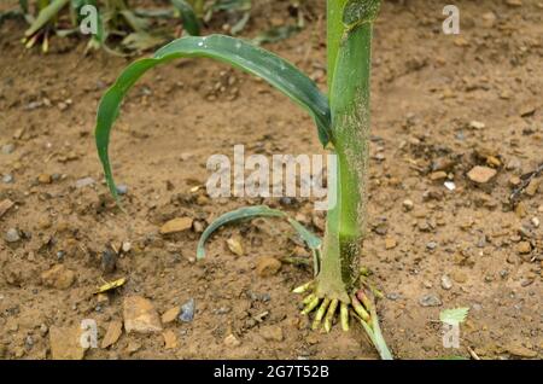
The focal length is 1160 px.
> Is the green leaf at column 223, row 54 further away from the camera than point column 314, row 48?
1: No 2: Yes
1
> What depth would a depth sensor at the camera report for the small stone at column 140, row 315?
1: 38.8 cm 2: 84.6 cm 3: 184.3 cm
2
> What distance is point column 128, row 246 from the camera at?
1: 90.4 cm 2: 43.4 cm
1
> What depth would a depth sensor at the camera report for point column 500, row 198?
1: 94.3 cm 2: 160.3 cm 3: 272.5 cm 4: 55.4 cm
1
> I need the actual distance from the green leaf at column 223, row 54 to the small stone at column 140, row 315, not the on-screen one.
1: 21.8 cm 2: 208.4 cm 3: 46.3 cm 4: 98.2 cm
1
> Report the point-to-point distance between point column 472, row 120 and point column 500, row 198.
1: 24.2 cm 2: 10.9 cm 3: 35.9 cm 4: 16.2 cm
2
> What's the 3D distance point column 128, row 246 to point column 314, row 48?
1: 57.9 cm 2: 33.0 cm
2
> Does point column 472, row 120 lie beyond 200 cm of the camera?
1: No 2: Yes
1
